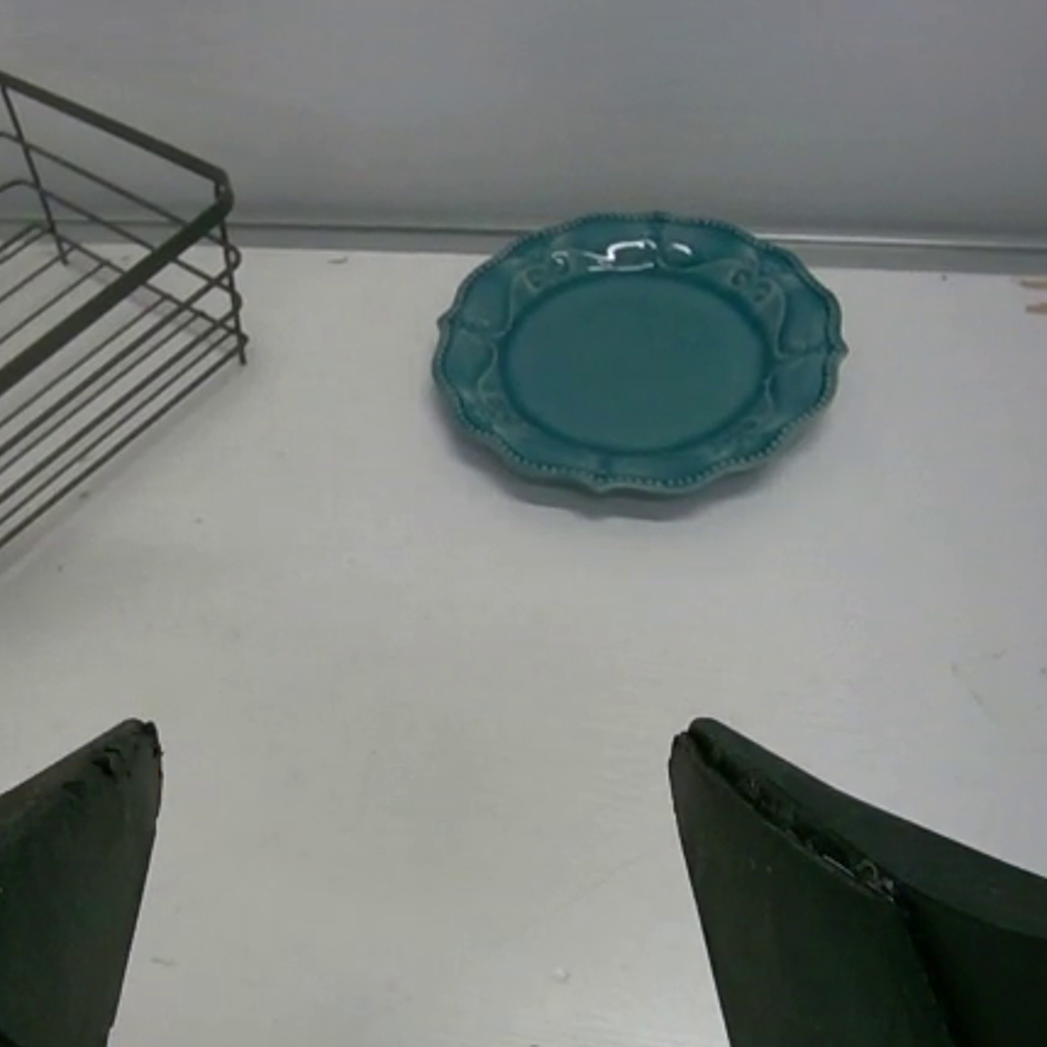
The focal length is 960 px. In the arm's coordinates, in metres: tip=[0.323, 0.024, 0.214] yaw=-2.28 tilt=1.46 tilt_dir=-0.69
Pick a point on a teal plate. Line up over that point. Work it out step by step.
Teal plate: pixel (623, 352)
Where the gripper would land: (514, 1035)
Error right in the image: about 0.076 m
Error up in the image: about 0.321 m
Image right, in the arm's axes = (cos(yaw), sin(yaw)) = (cos(-2.28), sin(-2.28)) = (-0.651, -0.759)
Image up, in the arm's axes = (-sin(yaw), cos(yaw)) = (0.759, -0.651)
Move = error right * image right + error up * image up = 0.076 * (-0.651, -0.759) + 0.321 * (0.759, -0.651) = (0.194, -0.267) m
Target = tip + move = (0.323, 0.024) + (0.194, -0.267) = (0.517, -0.243) m
Distance to move = sqrt(0.194^2 + (-0.267)^2) = 0.330 m
Lined up to begin with (within 0.02 m)? 0.330 >= 0.02, so no
